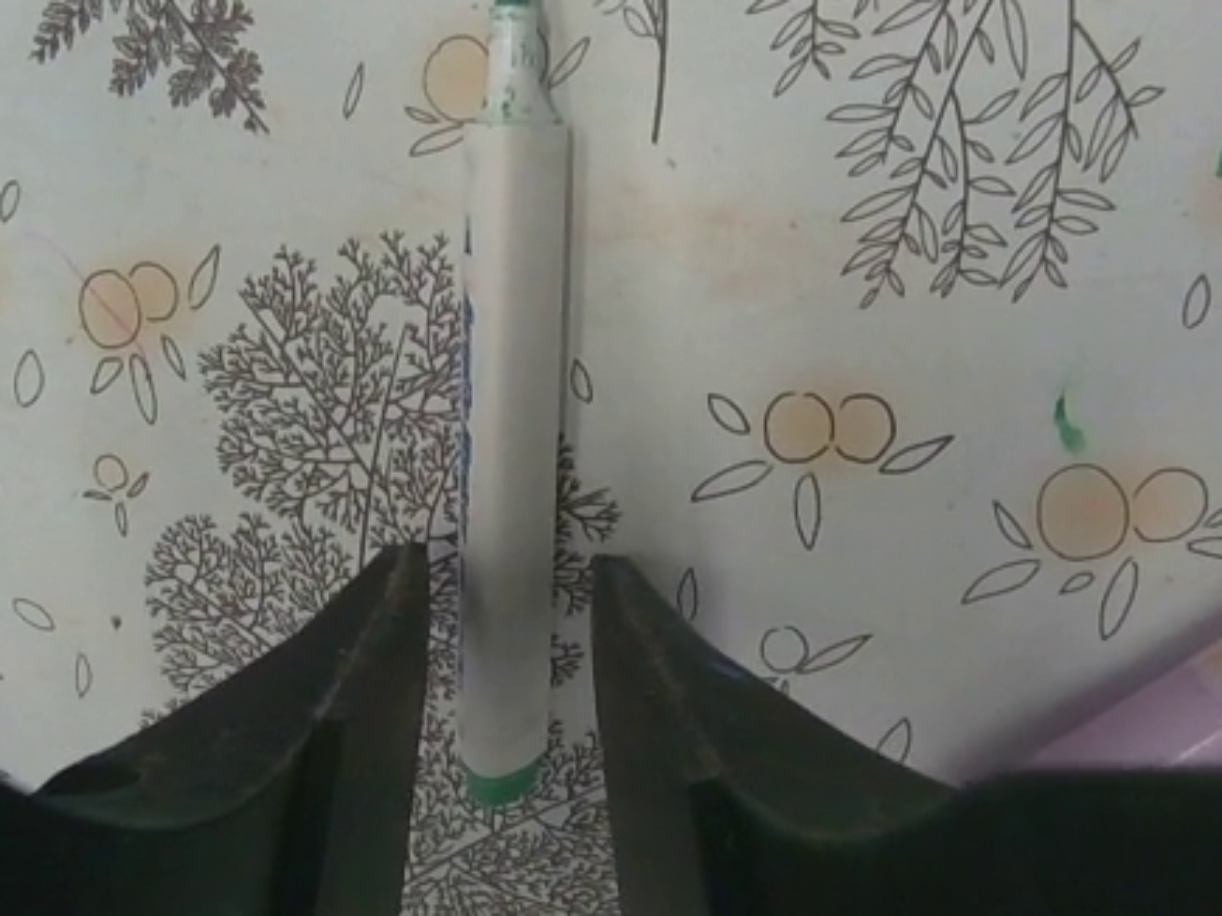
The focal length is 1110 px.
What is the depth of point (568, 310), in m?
0.142
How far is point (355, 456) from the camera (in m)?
0.154
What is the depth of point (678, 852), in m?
0.070
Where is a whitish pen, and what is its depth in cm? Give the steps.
Location: (515, 406)
Edges: (468, 373), (566, 375)
Size in pixels = √((566 − 468)² + (375 − 373)²) = 98 px
Actual size ≈ 1.3 cm
Depth = focal length × actual size ÷ size in pixels = 1110 × 1.3 ÷ 98 = 14.7 cm
